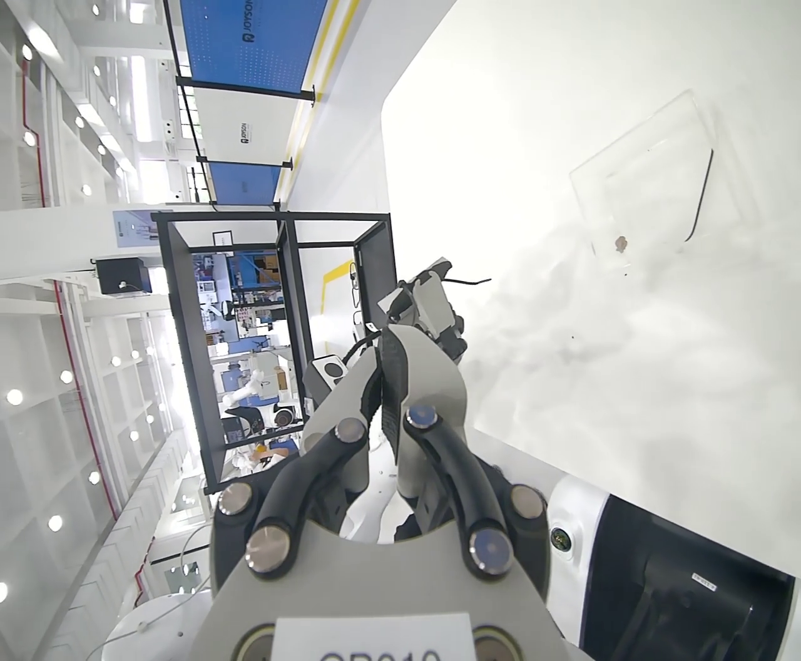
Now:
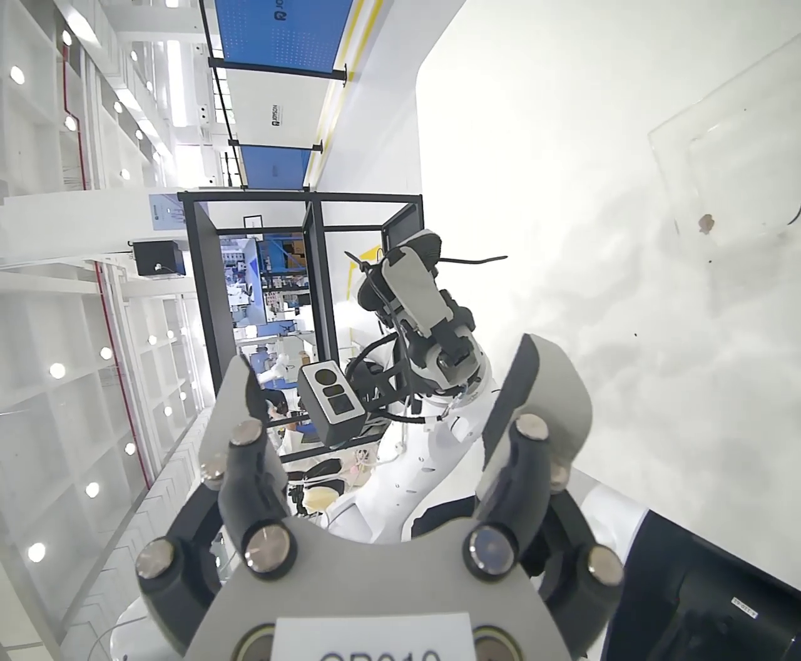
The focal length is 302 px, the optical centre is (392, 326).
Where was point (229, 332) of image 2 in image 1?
[204, 349]
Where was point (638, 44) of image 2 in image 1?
[565, 96]
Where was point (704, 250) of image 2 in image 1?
[620, 265]
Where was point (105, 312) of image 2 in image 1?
[65, 333]
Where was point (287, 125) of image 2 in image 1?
[256, 143]
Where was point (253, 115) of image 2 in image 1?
[222, 132]
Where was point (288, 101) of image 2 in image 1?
[257, 120]
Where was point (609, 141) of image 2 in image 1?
[544, 177]
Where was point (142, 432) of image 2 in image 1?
[107, 459]
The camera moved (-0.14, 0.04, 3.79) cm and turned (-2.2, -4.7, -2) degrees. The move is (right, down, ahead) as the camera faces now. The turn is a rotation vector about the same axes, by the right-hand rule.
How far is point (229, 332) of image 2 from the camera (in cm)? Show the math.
Same point in image 1: (204, 349)
Lens distortion: small
Without the rotation = (204, 349) rotated by (2.2, 4.7, 2) degrees = (237, 331)
Parallax in x = 237 - 229 = 8 px, too small to triangulate
Depth by eye: about 89.2 cm
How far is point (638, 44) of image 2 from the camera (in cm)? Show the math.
Same point in image 1: (565, 96)
Lens distortion: too large to triangulate
Depth by eye: about 20.6 cm
